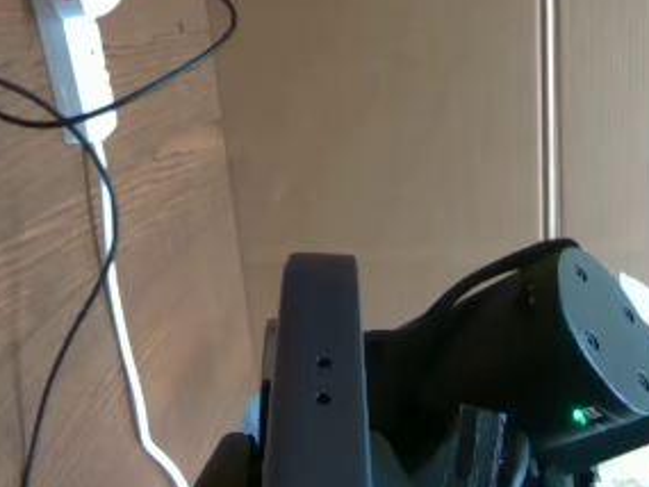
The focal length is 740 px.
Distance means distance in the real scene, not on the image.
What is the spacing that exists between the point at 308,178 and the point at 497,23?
31.4 centimetres

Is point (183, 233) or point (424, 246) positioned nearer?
point (183, 233)

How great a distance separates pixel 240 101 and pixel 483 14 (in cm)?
33.2

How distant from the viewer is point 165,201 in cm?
80.2

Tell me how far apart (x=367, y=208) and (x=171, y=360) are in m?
0.353

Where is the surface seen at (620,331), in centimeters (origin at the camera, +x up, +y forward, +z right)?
(-2.8, 24.8, 9.6)

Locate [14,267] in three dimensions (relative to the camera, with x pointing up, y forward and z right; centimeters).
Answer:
(-1.7, 52.3, -22.4)

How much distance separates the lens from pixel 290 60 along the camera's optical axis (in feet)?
3.162

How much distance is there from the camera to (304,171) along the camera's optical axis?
1.012 m

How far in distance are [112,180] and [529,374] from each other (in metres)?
0.528

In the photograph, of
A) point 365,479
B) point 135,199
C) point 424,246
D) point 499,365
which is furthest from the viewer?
point 424,246

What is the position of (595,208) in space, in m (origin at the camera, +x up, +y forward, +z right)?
(0.046, 0.969, 0.346)

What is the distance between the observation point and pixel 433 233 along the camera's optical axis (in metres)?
1.012

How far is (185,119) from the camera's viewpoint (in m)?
0.874

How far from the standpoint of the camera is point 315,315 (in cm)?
9.8

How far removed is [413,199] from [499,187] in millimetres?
113

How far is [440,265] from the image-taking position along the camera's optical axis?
1025 mm

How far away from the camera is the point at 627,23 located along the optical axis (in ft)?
2.910

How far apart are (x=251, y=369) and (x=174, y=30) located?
1.674ft

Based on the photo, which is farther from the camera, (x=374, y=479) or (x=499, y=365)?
(x=499, y=365)

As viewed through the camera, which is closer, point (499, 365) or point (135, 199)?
point (499, 365)

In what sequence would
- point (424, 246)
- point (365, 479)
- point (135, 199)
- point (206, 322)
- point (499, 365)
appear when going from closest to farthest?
1. point (365, 479)
2. point (499, 365)
3. point (135, 199)
4. point (206, 322)
5. point (424, 246)

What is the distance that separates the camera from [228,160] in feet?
3.360
